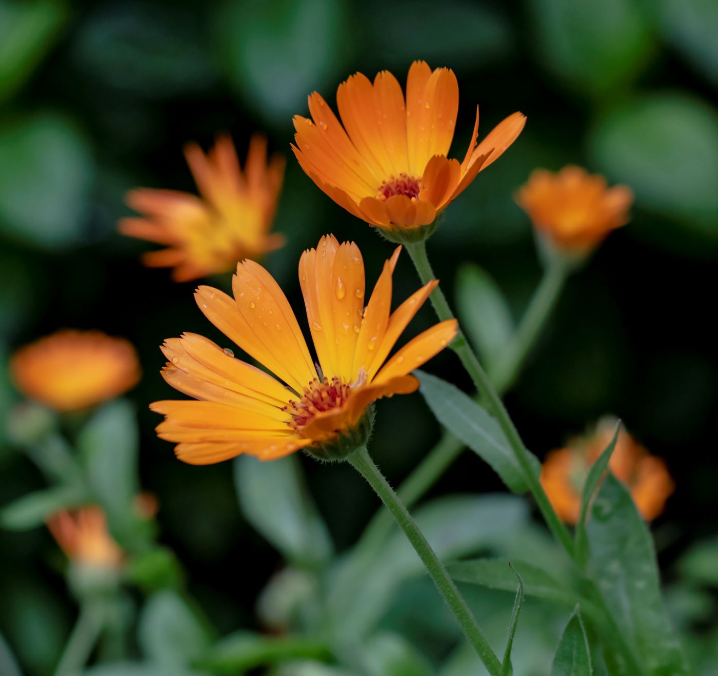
Q: Let me know the depth of the blurred leaf @ [631, 579].
[1] 77.3 cm [2] 25.4 cm [3] 14.6 cm [4] 44.3 cm
A: 2
Q: The flower petal @ [418, 351] vs the flower center disc @ [317, 401], which is nearer the lens?
[1] the flower petal [2] the flower center disc
A: 1
Q: How far off is pixel [345, 271] from whoever took this picture?
[1] 21.8 cm [2] 11.3 cm [3] 3.0 cm [4] 5.9 cm
A: 1
Q: Depth to the orange petal @ [415, 113], please.
[1] 11.8 cm [2] 23.5 cm [3] 5.9 cm
A: 2
Q: Depth of the flower stalk @ [490, 399] from the viewer?
[1] 22.7 cm [2] 44.2 cm
A: 1
Q: Distance, the orange flower with water droplets @ [288, 356] to pixel [345, 271]?
A: 2.5 cm
Q: how far away is the flower center disc @ [317, 401] from the flower stalk @ [490, 399]
[1] 1.8 cm [2] 3.1 cm
A: 2
Q: What distance separates the orange flower with water droplets @ [288, 356] from the camera?
[1] 23.5 cm [2] 13.6 cm
A: 1
